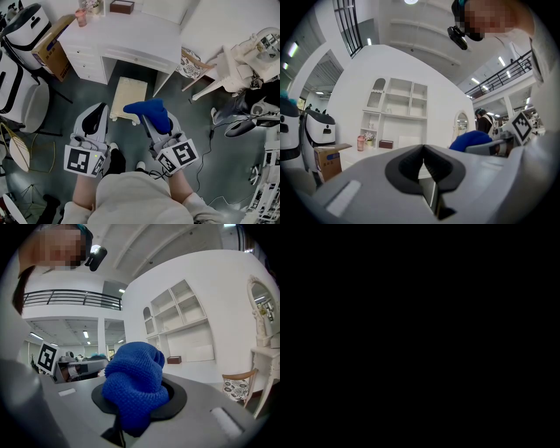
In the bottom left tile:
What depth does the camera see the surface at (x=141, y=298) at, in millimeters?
1713 millimeters
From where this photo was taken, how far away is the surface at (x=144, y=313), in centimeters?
126.5 centimeters
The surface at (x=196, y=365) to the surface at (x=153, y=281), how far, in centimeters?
190.0 centimeters
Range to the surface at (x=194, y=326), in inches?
31.4 inches
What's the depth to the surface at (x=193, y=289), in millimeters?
588 millimeters
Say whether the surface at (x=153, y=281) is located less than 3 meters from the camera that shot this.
yes
